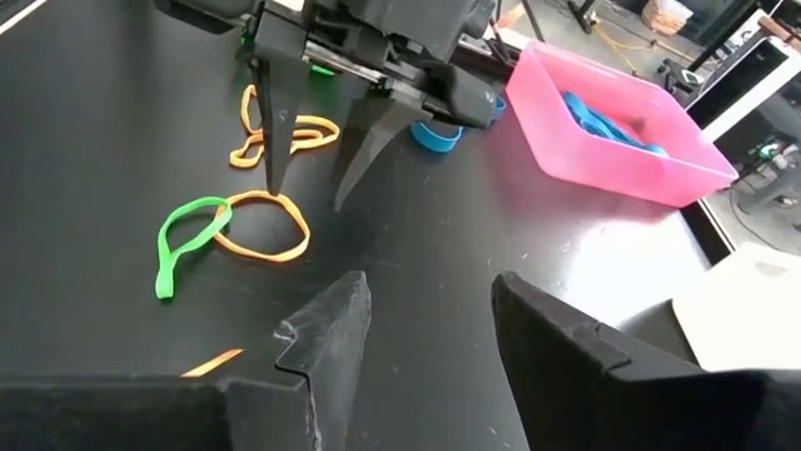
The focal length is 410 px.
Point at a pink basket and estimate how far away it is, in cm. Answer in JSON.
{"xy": [582, 158], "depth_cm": 42.3}
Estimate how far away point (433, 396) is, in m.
0.245
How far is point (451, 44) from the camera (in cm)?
17.2
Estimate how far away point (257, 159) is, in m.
0.303
